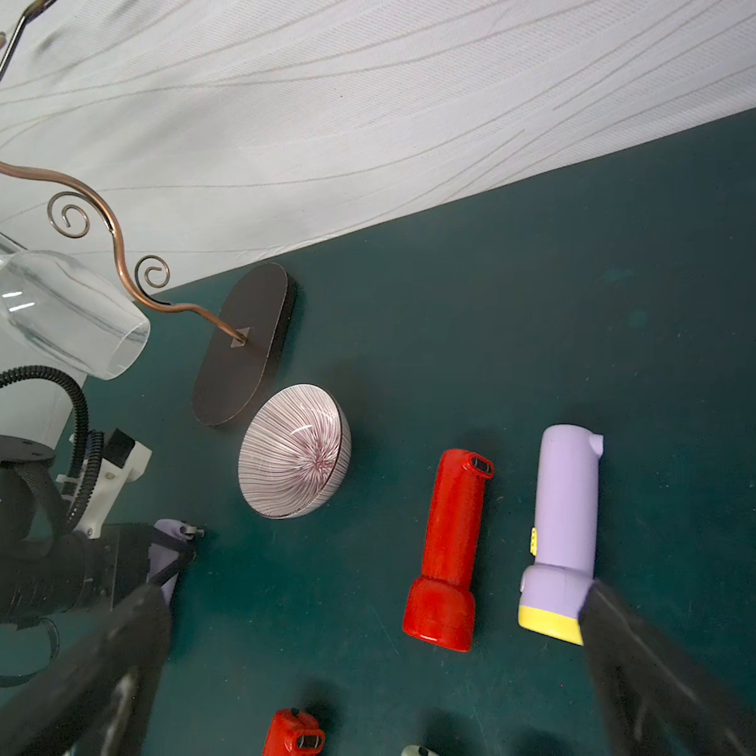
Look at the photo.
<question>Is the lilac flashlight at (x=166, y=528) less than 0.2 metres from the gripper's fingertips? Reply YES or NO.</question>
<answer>NO.</answer>
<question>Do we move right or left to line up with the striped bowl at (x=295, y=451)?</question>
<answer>Left.</answer>
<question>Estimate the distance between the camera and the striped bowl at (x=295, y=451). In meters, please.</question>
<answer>0.418 metres.</answer>
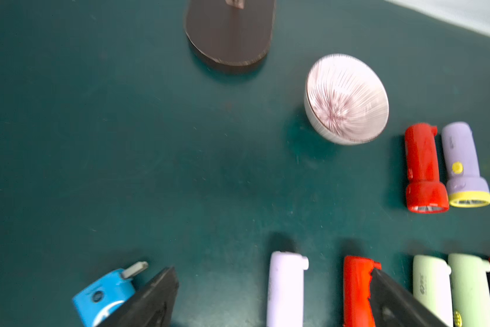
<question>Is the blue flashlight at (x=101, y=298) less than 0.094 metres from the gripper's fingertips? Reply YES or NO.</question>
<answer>NO.</answer>
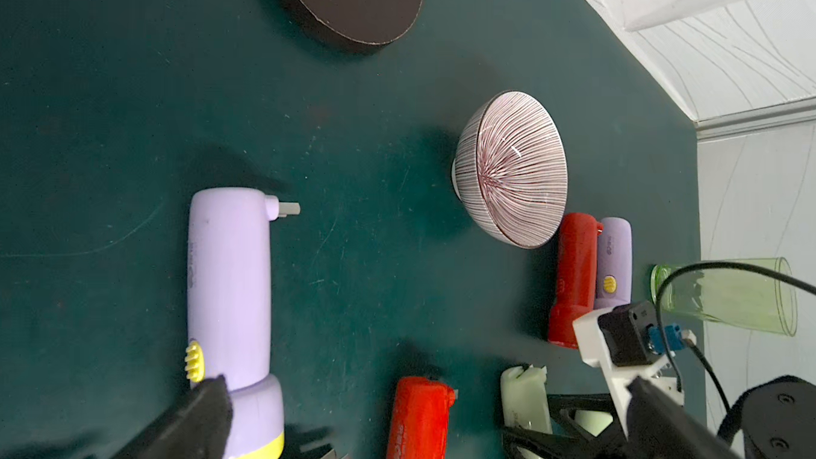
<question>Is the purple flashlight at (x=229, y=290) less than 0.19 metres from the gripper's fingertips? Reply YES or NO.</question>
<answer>YES.</answer>
